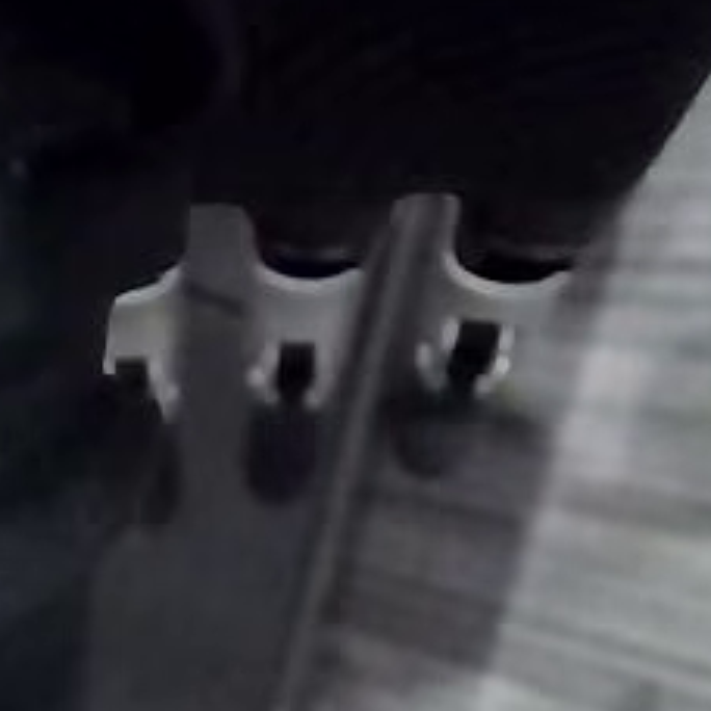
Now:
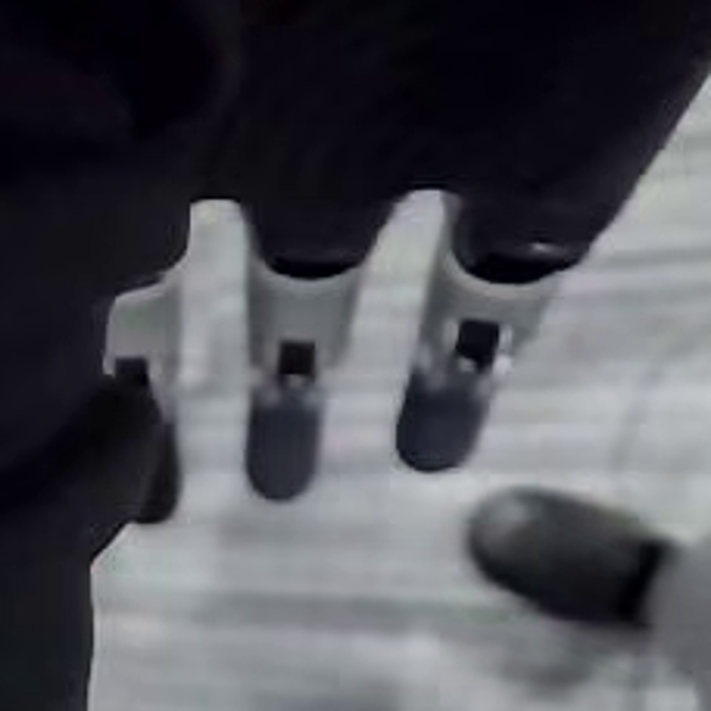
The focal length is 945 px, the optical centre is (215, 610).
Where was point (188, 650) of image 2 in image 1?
[650, 565]
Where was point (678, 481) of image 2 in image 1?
out of view
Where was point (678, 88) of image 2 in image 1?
on the gripper
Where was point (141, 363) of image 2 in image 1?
on the gripper
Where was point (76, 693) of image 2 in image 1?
on the gripper
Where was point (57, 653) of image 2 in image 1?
on the gripper
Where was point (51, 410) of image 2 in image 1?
on the gripper
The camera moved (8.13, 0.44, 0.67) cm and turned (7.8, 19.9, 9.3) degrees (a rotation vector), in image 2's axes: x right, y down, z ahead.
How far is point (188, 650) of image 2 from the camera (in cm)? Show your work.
Same point in image 1: (650, 565)
Lens distortion: small
Corrected for the turn = (650, 565) rotated by (-7.8, -19.9, -9.3) degrees = (294, 655)
Disparity in x = 294 - 188 = 106 px
Pixels from centre = 294 - 215 = 79 px
Depth = (focal length * move right - pixels from centre * move ahead) / disparity = (945 * 8.13 - 79 * 0.67) / 106 = (7682.85 - 52.93) / 106 = 7629.92 / 106 = 72.0 cm
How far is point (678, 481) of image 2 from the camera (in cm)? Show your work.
Same point in image 1: out of view, so can't triangulate
Estimated depth ~ 59.0 cm
